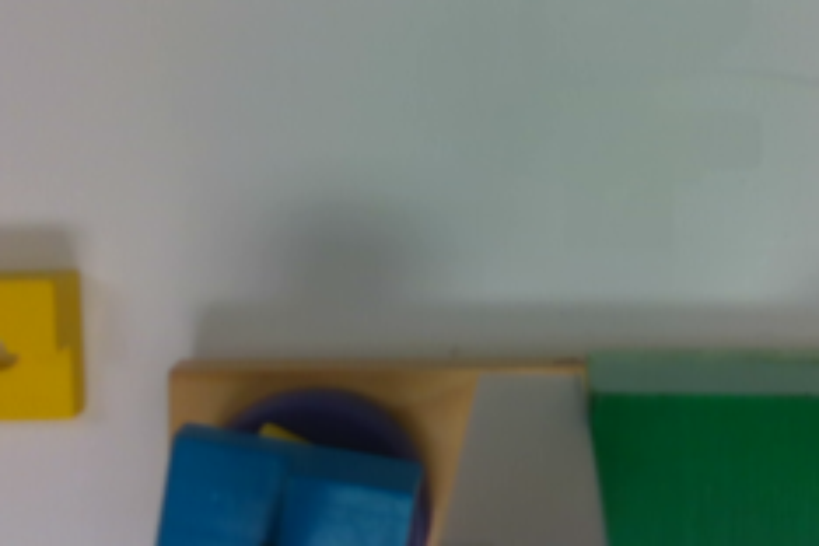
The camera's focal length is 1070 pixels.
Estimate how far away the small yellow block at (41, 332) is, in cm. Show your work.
True size ≈ 5.0 cm
Endpoints: (41, 274), (41, 418)
Size in the image = 418 - 274 = 144 px
Depth = focal length * true size / size in the image = 1070 * 5.0 / 144 = 37.2 cm
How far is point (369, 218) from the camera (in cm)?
36.8
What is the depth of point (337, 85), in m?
0.366
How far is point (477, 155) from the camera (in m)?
0.367
